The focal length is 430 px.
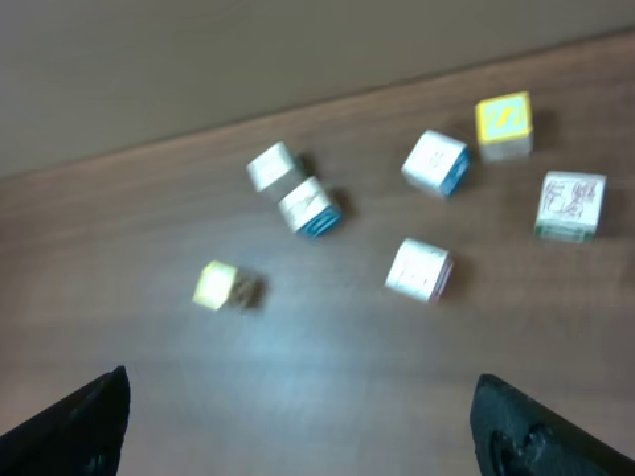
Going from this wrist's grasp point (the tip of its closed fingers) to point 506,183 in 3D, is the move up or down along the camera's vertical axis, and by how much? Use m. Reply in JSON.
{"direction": "up", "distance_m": 0.073}

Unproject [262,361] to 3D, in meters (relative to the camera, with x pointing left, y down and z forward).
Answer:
(0.045, 0.100, 0.347)

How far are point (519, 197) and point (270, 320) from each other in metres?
0.208

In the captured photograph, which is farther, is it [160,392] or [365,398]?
[160,392]

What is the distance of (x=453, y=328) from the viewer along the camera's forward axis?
293 millimetres

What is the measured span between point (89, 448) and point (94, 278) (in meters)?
0.432

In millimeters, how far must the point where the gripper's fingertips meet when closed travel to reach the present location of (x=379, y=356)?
225

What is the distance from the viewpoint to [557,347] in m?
0.265

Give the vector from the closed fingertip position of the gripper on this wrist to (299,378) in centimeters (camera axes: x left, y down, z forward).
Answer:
(1.0, 7.4, 23.5)

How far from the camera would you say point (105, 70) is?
1.149 ft

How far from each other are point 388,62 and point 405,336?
0.681ft

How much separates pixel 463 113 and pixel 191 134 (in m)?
0.274

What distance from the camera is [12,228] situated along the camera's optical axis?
55.2 cm

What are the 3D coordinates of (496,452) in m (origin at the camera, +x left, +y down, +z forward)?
(-0.035, 0.042, 0.084)

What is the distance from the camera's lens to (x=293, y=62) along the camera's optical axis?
1.104 ft

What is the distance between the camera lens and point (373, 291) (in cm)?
32.3

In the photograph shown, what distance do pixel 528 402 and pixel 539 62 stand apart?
1.008 ft

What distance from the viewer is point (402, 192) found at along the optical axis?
0.333 m

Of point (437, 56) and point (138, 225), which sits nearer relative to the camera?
point (437, 56)

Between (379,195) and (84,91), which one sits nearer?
(379,195)

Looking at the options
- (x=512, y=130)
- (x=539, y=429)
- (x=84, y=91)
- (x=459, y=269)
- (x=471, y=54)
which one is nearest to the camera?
(x=539, y=429)

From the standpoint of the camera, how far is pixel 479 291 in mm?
292

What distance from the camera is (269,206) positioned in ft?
1.255

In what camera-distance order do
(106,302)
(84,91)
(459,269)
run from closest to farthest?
(459,269) < (84,91) < (106,302)

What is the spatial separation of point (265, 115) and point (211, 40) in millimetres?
105

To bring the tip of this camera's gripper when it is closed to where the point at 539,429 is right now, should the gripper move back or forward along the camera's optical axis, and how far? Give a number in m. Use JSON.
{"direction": "back", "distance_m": 0.024}

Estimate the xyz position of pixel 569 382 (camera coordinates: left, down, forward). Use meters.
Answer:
(-0.149, 0.086, 0.258)
